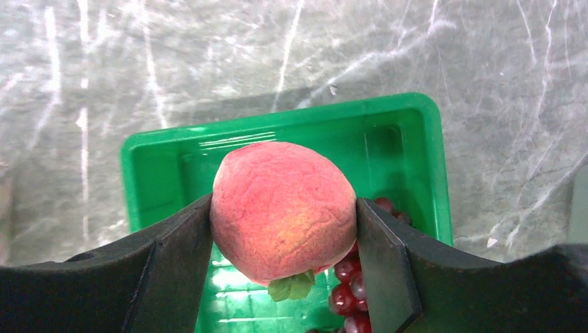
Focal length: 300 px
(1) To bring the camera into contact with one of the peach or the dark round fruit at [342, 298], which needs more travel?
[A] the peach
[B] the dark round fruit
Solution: B
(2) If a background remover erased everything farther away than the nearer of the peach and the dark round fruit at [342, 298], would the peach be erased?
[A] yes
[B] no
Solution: B
